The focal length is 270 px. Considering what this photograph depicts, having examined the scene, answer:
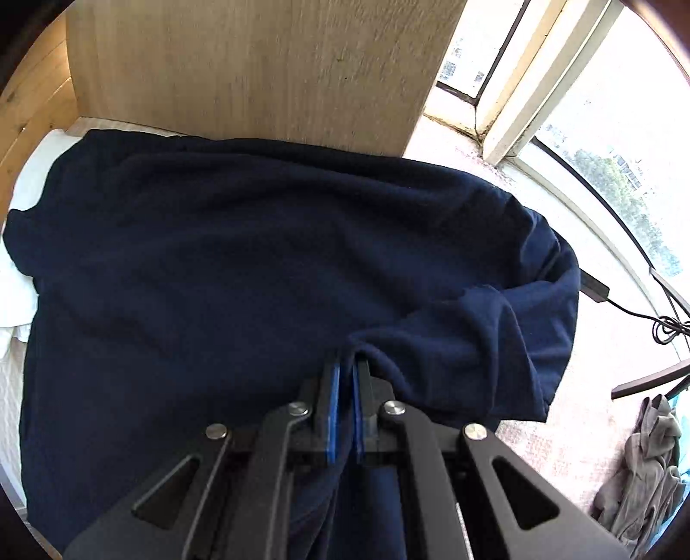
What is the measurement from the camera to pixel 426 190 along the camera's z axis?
0.143 m

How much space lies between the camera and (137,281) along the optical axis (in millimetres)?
131

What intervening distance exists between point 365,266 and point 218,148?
0.442ft

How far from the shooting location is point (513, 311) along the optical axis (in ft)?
0.385

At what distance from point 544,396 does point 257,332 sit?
0.537 ft

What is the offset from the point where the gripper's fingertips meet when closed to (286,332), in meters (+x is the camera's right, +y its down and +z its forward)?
(-0.032, -0.013, 0.007)

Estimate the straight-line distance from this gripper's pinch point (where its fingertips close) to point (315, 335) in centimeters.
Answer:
2.2

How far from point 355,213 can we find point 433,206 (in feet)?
0.149

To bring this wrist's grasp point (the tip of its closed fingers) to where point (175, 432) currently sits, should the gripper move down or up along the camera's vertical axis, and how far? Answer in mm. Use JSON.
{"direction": "down", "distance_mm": 44}

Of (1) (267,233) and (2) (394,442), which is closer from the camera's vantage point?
(2) (394,442)

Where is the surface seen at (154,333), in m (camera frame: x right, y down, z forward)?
(-0.112, 0.027, 0.125)

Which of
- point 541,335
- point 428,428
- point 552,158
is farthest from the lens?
point 552,158

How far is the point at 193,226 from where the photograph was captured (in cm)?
14.6

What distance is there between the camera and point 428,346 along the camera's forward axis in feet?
0.377

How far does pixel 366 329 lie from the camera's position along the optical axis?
13.2 centimetres

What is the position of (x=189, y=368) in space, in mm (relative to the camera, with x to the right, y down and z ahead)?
(-86, 44, 123)

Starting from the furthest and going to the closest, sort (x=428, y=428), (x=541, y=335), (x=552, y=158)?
(x=552, y=158), (x=541, y=335), (x=428, y=428)

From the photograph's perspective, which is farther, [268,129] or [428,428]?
[268,129]

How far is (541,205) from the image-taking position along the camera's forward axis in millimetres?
194

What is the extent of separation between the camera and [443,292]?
0.142 m

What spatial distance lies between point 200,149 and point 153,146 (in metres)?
0.056

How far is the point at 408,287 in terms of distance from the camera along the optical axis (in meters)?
0.144

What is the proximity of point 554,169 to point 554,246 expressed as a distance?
0.130m

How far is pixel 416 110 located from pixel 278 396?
6.59 inches

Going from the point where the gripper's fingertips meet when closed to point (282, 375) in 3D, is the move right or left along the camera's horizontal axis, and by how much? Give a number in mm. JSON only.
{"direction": "left", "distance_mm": 34}

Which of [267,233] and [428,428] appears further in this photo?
[267,233]

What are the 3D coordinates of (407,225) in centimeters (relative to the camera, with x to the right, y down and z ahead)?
(3.6, -3.6, 15.0)
